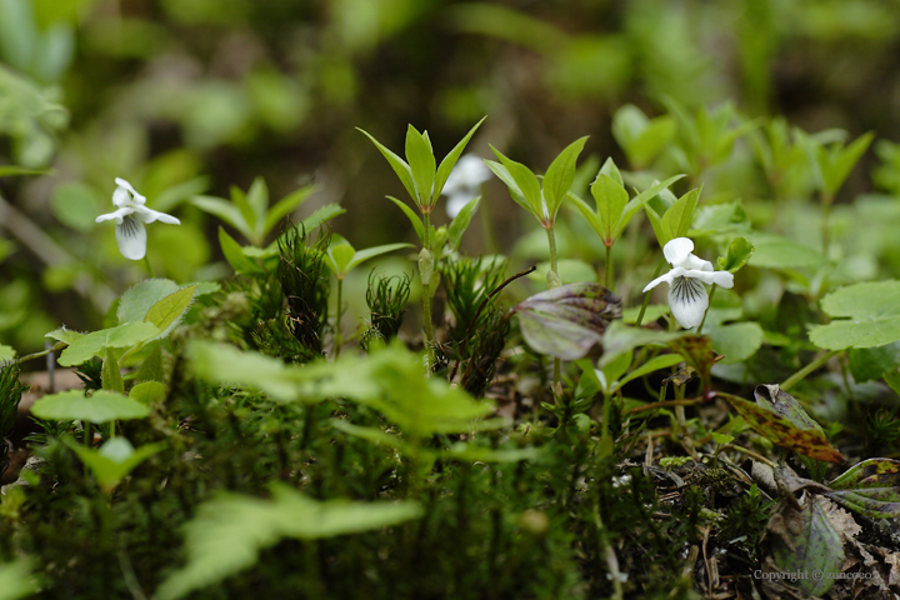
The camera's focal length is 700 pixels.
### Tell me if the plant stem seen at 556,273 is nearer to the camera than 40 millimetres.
no

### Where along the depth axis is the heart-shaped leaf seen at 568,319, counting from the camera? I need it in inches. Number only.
3.5

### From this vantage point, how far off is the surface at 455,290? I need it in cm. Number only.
11.5

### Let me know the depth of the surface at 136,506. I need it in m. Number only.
0.081

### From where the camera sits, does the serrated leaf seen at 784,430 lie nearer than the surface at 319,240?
yes

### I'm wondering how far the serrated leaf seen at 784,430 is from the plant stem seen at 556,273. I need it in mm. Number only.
37

